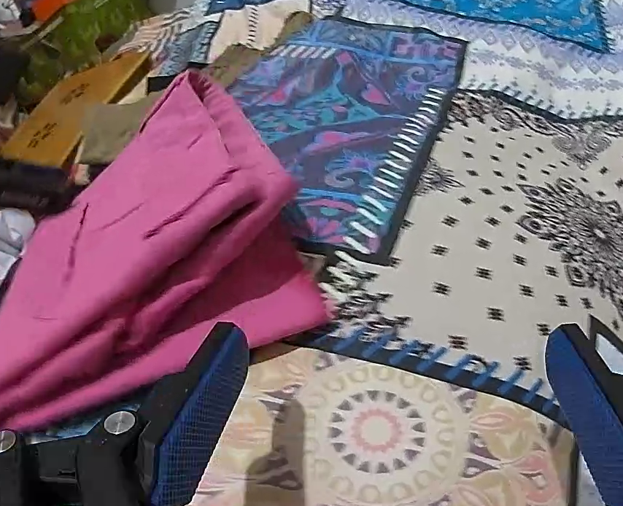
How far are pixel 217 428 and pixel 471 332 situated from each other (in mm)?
107

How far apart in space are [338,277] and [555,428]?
0.108 meters

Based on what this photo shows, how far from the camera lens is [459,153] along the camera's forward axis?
0.261m

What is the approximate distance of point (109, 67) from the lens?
0.885m

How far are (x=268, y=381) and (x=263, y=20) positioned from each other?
0.678 metres

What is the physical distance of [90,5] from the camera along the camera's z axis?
4.403 ft

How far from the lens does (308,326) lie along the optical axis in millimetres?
165

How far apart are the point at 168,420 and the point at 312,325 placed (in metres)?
0.092

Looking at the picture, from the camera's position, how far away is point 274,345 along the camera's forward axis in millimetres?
167

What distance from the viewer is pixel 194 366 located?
3.78 inches

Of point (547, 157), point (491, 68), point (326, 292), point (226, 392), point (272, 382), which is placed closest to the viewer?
point (226, 392)

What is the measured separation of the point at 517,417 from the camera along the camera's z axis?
5.52 inches

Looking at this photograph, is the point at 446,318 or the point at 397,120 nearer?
the point at 446,318

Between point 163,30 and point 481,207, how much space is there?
1.069 metres

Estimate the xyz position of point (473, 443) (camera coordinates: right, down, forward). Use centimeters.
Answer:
(5.0, 6.4, 13.2)

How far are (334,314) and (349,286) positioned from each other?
16mm

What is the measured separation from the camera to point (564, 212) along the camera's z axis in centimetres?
22.5

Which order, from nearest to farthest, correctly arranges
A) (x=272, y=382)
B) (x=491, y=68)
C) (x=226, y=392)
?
1. (x=226, y=392)
2. (x=272, y=382)
3. (x=491, y=68)

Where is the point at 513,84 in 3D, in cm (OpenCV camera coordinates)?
(16.0, -13.6, 31.9)

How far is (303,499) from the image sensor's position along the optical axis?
4.82 inches

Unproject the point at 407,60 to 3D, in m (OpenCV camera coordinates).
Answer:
(0.081, -0.170, 0.366)

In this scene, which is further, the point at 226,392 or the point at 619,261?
the point at 619,261

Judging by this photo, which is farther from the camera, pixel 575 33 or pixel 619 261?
pixel 575 33
